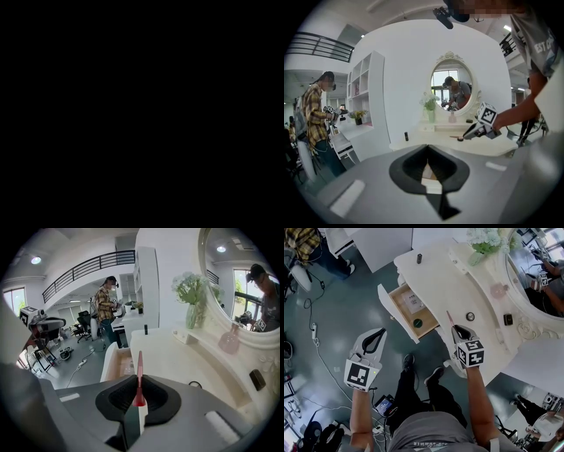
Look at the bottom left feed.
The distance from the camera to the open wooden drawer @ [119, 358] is forty-seven centimetres.
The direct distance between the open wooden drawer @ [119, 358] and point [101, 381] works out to twenty-four centimetres.
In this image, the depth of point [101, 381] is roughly twenty-four centimetres.
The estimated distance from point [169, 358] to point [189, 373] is ten centimetres.
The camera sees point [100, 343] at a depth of two hundred one centimetres.
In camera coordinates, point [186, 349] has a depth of thirty centimetres.
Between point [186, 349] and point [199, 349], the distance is eight centimetres.
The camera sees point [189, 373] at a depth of nineteen centimetres.
